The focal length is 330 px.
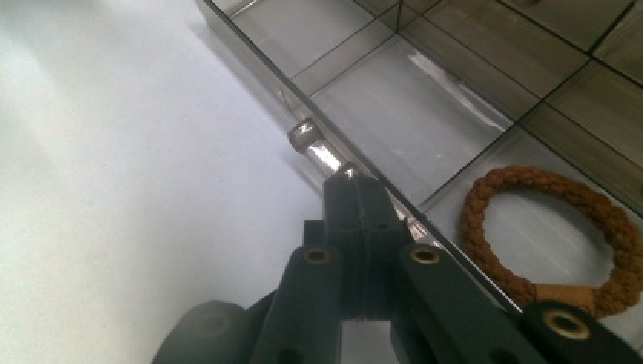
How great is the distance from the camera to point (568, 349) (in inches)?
1.85

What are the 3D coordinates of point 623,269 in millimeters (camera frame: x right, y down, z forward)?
(94, 27, 104)

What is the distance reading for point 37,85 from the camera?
17.6 centimetres

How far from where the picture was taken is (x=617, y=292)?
0.10 metres

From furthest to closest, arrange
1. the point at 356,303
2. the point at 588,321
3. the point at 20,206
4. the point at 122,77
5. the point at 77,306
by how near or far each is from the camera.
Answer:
the point at 122,77 > the point at 20,206 > the point at 77,306 > the point at 356,303 > the point at 588,321

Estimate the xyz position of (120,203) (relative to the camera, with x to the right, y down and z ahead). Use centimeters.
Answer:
(-8.6, 0.9, 14.2)

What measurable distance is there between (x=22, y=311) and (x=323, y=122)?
13.6cm

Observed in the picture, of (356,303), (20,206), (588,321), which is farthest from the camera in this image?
(20,206)

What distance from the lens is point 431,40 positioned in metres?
0.15

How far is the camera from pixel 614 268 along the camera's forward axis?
10.7 cm

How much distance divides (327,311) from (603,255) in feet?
0.37

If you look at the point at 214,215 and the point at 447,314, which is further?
the point at 214,215

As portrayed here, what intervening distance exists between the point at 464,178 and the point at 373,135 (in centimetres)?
4.0

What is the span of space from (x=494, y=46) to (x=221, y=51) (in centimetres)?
12.6

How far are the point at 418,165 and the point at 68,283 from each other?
5.76 inches

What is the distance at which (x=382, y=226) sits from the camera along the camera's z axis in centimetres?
7.3

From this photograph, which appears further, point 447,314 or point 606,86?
point 606,86

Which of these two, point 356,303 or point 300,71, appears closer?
point 356,303

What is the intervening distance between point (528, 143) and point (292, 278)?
0.385 feet

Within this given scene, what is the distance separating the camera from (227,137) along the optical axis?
14.9 centimetres

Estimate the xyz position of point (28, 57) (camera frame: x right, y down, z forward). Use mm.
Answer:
(-165, -70, 185)

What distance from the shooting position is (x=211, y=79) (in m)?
0.16

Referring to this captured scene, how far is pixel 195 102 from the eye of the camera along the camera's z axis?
0.522 ft
